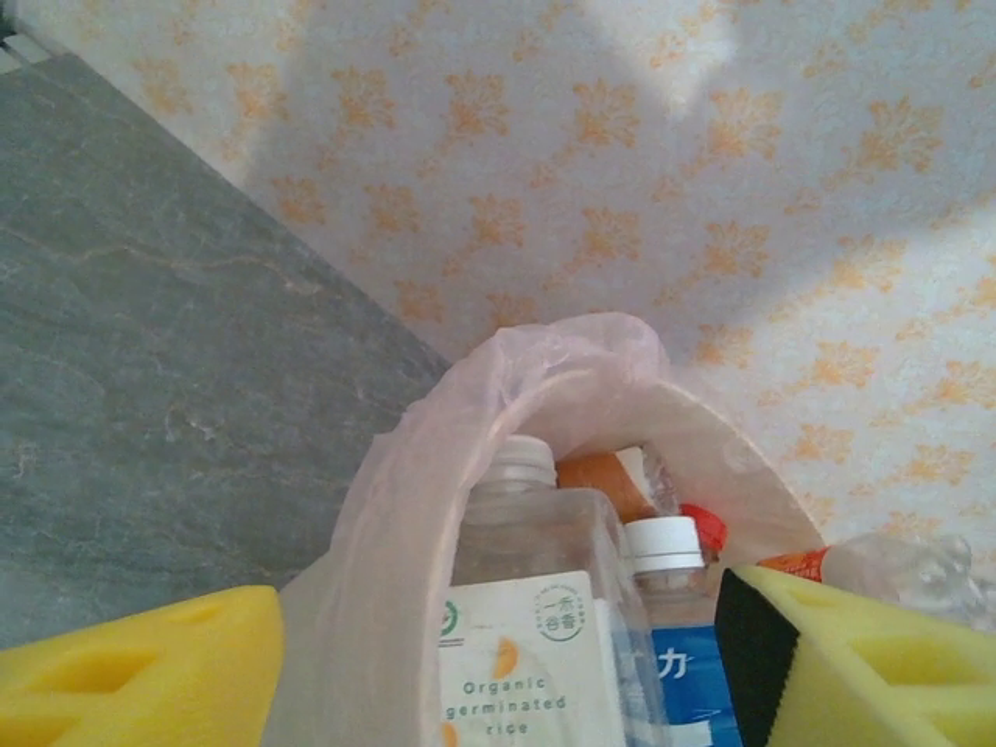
Prompt: Based on this wrist cam shot, is the bottle at (669, 564) left of where the TCP is now?
(1) Yes
(2) No
Response: 2

Prompt: Distance the end effector must still advance to draw even with the bottle at (669, 564)?
(1) 12 cm
(2) 3 cm
(3) 8 cm
(4) 5 cm
Response: 1

